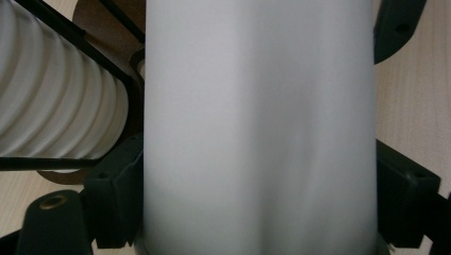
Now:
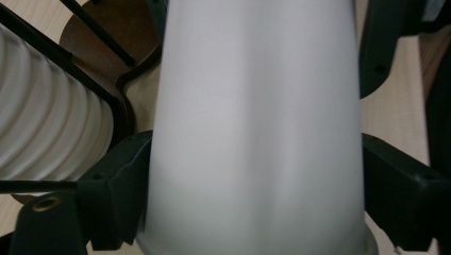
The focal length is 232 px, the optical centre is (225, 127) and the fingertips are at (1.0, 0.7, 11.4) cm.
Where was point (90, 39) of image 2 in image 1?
[103, 15]
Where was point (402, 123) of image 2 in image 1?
[436, 104]
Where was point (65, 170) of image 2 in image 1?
[83, 149]
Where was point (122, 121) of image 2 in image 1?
[137, 102]
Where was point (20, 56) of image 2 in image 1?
[33, 35]
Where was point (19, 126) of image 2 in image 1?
[36, 106]
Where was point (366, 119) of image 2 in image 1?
[394, 99]
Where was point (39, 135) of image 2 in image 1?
[56, 114]
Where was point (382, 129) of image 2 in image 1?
[411, 110]
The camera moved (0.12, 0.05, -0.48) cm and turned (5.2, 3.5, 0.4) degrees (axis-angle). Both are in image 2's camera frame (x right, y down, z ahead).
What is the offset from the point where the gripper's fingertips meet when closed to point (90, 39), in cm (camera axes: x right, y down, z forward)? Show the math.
Same point in image 1: (103, 15)
Lens distortion: small
With the camera's turn undone = (103, 15) rotated by (-5.2, -3.5, -0.4) degrees = (89, 38)
Parallax in x = 89 - 90 = -1 px, too small to triangulate
Estimated depth: about 20.8 cm
Right of the camera = (x - centre x) * depth / focal length = (90 - 225) * 20.8 / 232 = -12.1 cm
Down from the camera = (y - centre y) * depth / focal length = (39 - 127) * 20.8 / 232 = -7.9 cm
From the fingertips = (right, down, depth) - fingertips = (-12.1, -7.9, 20.8) - (1.0, 0.7, 11.4) = (-13.1, -8.6, 9.4) cm
Between the fingers? no
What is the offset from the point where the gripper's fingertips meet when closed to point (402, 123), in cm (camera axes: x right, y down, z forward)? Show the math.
Same point in image 1: (436, 104)
Lens distortion: small
With the camera's turn undone = (436, 104) rotated by (-5.2, -3.5, -0.4) degrees = (410, 124)
Parallax in x = 410 - 402 = 8 px, too small to triangulate
Estimated depth: about 14.8 cm
Right of the camera = (x - centre x) * depth / focal length = (402 - 225) * 14.8 / 232 = 11.3 cm
Down from the camera = (y - centre y) * depth / focal length = (123 - 127) * 14.8 / 232 = -0.3 cm
From the fingertips = (right, down, depth) - fingertips = (11.3, -0.3, 14.8) - (1.0, 0.7, 11.4) = (10.3, -1.0, 3.4) cm
Between the fingers? no
